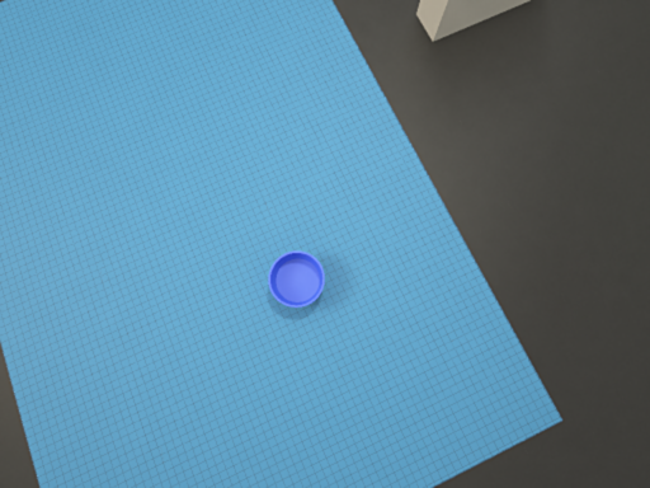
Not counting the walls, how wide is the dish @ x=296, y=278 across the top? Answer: 5.9 cm.
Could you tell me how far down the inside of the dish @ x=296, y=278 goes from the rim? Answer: 1.8 cm.
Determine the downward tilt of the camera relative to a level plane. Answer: 79 deg.
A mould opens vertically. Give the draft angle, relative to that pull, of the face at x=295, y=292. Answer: 89 deg.
